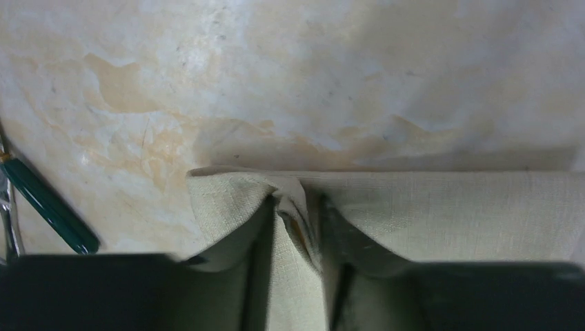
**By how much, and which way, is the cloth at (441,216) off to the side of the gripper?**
6.3 cm right

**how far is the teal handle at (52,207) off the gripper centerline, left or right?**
16.8 cm left

